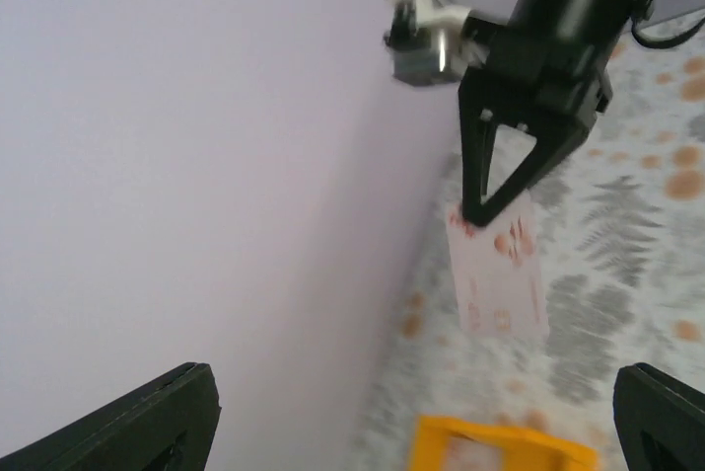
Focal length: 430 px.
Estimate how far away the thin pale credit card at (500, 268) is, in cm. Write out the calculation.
Actual span ≈ 5.3 cm
Edges: (453, 275), (539, 264)
Span in the image = √((539 - 453)² + (275 - 264)²) = 87 px
Distance = focal length × actual span / span in the image = 430 × 5.3 / 87 = 26.2 cm
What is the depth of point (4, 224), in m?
0.354
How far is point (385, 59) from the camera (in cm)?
68.6
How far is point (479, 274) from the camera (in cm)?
26.1
